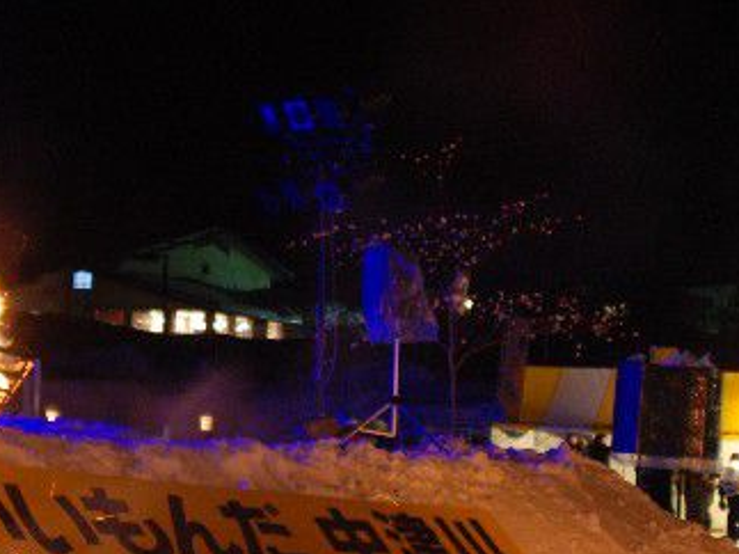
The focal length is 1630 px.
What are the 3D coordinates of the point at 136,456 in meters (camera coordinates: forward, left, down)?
(13.86, 1.99, 1.53)

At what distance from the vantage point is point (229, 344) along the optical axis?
4451 centimetres

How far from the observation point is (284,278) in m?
58.5

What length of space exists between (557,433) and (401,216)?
17229mm

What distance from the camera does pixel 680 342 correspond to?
47830 mm

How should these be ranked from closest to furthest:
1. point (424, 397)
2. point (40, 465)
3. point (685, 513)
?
1. point (40, 465)
2. point (685, 513)
3. point (424, 397)

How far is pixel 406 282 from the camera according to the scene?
66.0 ft

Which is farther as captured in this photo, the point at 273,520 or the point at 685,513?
the point at 685,513

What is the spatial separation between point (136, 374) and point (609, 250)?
2072cm

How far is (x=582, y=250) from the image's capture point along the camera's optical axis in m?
54.8

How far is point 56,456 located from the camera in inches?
522

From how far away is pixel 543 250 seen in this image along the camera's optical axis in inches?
2156

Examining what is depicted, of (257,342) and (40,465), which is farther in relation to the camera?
(257,342)

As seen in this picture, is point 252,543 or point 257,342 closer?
point 252,543

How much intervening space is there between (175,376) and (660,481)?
60.6ft

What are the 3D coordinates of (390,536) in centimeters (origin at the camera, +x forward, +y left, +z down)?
(1457, -17, 228)

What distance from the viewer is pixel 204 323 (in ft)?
182

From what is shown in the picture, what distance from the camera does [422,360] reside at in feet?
166

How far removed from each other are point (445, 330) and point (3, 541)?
41.6 m

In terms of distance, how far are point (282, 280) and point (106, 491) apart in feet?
152

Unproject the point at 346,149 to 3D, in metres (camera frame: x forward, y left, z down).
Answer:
(34.81, 0.50, -2.72)

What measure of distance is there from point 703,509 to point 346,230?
22.9m

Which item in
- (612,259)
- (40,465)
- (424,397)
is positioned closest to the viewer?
(40,465)
